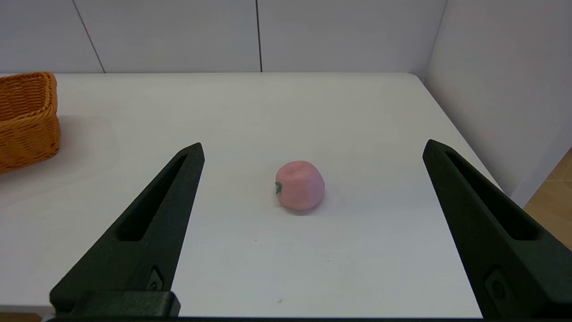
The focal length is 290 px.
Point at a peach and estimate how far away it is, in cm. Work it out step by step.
Location: (300, 185)
Endpoints: (299, 160), (301, 213)
Size in pixels = √((301 - 299)² + (213 - 160)²) = 53 px
Real size ≈ 6.1 cm
Depth = focal length × real size / size in pixels = 290 × 6.1 / 53 = 33.4 cm
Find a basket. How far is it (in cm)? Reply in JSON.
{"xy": [27, 119], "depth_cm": 40.7}
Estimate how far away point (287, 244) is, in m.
0.316
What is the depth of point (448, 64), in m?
0.571
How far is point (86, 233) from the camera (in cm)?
33.5
